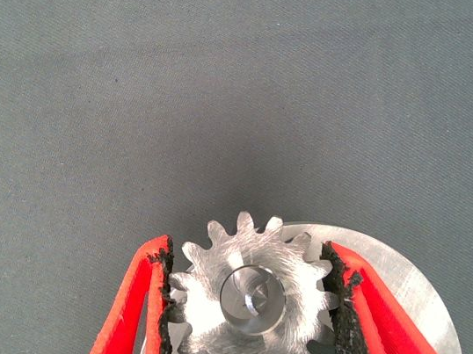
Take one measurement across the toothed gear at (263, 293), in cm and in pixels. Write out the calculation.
True span ≈ 3.3 cm
Opposite edges: (186, 293), (329, 293)
Span in the image = 329 - 186 = 143 px
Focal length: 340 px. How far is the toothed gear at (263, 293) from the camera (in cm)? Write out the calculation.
Distance from the camera = focal length * true span / span in the image = 340 * 3.3 / 143 = 7.8 cm
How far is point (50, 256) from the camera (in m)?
0.134
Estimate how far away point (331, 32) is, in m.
0.144
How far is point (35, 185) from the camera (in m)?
0.134
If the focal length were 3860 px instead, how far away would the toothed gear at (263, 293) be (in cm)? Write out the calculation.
Distance from the camera = focal length * true span / span in the image = 3860 * 3.3 / 143 = 89.1 cm
